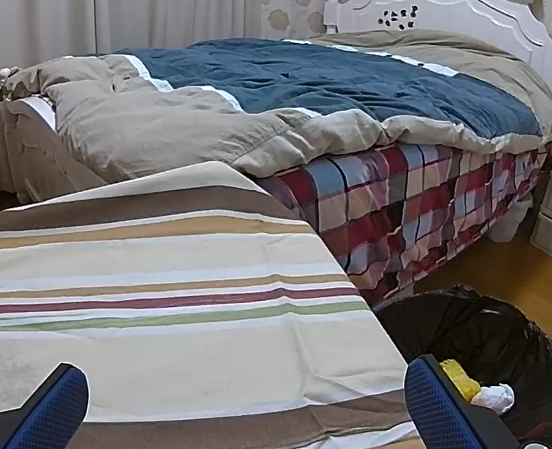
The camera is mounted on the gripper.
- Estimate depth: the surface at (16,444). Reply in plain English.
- Estimated at 0.069 m.
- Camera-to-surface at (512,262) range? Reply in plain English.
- Roughly 1.602 m.
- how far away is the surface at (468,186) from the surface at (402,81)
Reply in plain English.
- About 0.412 m apart.
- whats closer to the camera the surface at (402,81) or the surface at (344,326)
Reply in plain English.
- That would be the surface at (344,326).
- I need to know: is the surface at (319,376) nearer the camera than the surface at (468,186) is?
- Yep.
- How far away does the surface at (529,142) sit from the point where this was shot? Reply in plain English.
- It's about 1.279 m away.
